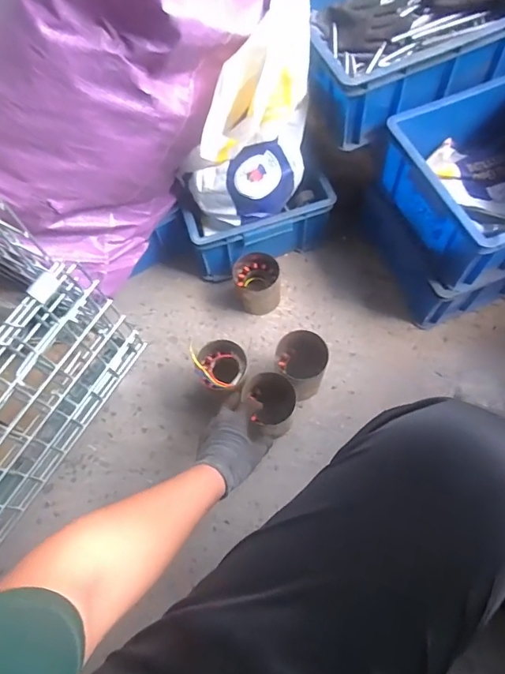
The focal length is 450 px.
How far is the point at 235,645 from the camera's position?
353 mm

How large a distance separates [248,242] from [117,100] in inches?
14.50

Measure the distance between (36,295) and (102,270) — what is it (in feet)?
0.731

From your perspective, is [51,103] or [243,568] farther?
[51,103]

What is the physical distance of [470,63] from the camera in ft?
2.483

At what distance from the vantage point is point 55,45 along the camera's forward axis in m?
0.542

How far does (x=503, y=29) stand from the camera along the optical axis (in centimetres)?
72.8

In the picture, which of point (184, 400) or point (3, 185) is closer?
point (3, 185)

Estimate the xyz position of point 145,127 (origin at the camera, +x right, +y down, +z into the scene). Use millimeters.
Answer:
(-150, -293, 636)

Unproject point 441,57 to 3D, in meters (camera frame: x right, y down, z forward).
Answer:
(0.299, -0.443, 0.719)

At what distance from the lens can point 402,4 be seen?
800 mm

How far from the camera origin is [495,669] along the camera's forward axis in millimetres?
694

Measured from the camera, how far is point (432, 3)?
78.9 centimetres

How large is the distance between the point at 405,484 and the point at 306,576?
0.357ft

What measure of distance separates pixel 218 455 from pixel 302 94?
589 mm

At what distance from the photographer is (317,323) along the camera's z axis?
940 mm

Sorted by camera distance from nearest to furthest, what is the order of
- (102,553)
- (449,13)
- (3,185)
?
(102,553), (3,185), (449,13)

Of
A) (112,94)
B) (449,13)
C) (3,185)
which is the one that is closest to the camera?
(112,94)

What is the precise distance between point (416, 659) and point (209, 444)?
1.191ft

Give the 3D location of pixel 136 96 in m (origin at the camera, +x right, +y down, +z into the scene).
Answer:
(-0.153, -0.318, 0.601)

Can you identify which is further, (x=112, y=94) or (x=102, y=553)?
(x=112, y=94)

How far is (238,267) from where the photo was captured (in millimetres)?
926

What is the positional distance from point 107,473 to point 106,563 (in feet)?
1.585
